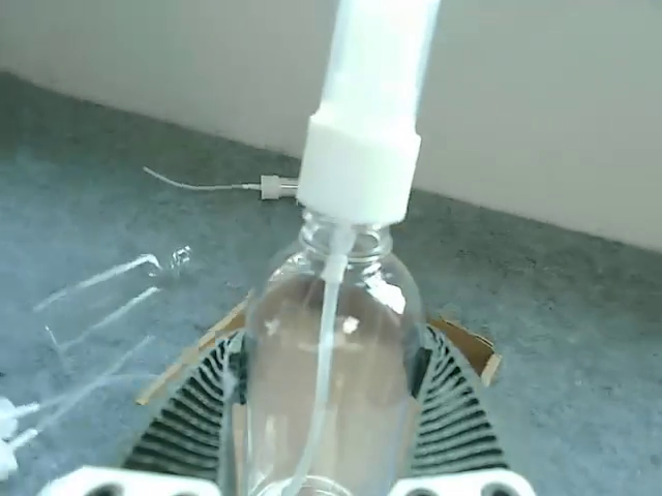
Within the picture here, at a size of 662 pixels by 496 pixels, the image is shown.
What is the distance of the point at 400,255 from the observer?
0.40 m

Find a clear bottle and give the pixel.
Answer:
(338, 341)

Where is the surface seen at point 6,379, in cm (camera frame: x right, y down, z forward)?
(-21.9, 8.5, 30.3)

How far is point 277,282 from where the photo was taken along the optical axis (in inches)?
4.17

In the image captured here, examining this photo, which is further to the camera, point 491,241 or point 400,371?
point 491,241

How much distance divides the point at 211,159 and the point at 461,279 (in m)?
0.28

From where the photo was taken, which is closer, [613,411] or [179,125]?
[613,411]

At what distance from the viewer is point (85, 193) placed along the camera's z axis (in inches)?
17.21

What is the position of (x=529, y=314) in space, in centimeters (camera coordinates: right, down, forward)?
(14.3, 5.1, 36.0)

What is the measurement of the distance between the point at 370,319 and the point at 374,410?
2.5cm

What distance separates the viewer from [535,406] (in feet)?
1.00

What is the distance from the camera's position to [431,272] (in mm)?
387

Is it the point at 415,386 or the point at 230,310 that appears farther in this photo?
the point at 230,310

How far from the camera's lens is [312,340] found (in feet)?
0.34

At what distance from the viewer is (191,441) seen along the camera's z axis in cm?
8.7

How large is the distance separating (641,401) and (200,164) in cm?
42.8

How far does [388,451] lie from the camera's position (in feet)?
0.39

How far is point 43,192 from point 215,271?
0.20 m
